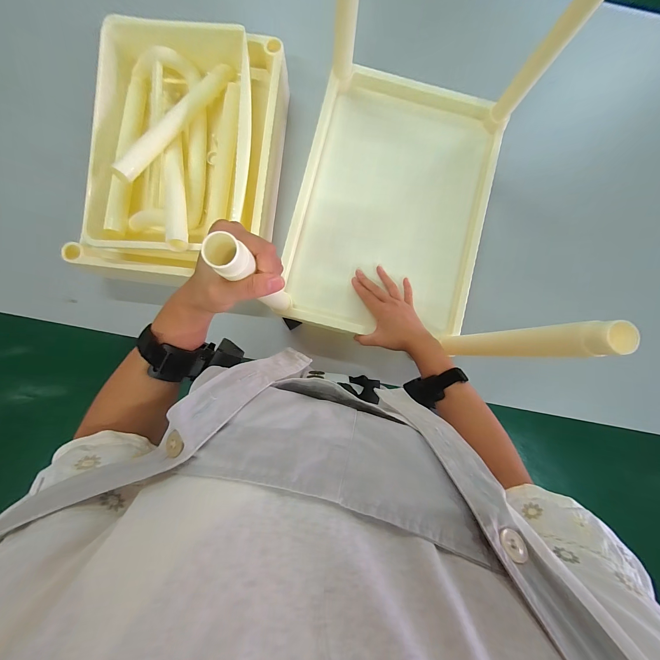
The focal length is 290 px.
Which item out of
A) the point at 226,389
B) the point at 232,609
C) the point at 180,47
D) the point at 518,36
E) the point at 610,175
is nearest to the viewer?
the point at 232,609

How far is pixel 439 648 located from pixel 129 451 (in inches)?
9.86

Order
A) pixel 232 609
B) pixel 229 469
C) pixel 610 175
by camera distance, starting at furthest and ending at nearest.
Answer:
1. pixel 610 175
2. pixel 229 469
3. pixel 232 609

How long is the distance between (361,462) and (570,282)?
1201mm

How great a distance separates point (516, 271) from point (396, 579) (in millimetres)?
1317

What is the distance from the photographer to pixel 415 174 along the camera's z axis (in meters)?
0.57

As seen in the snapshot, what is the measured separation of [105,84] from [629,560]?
901 mm

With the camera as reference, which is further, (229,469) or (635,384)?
(635,384)

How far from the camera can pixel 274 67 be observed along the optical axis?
1.795ft

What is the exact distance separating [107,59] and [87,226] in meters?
0.29

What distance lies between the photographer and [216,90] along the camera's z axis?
0.55 meters

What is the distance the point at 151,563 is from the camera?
0.15 meters

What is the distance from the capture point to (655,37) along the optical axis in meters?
0.72

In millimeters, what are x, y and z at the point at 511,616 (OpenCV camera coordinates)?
(94, 149, 154)

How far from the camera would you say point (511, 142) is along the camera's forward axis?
1081 millimetres

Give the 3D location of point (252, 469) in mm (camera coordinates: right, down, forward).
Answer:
(-51, 92, 194)

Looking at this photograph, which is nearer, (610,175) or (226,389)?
(226,389)

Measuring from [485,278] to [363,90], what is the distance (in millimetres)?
997

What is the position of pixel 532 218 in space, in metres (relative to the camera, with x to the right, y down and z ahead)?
(0.752, -0.413, 1.098)

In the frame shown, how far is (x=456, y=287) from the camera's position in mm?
535

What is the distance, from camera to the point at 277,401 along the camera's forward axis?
24.2cm

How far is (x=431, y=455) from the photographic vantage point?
225 mm

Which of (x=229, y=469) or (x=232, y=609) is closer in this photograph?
(x=232, y=609)
